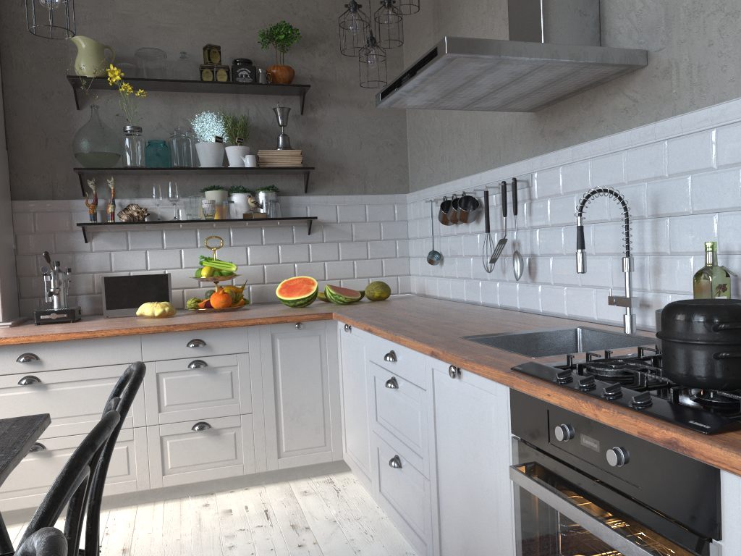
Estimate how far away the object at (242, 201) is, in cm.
387.3
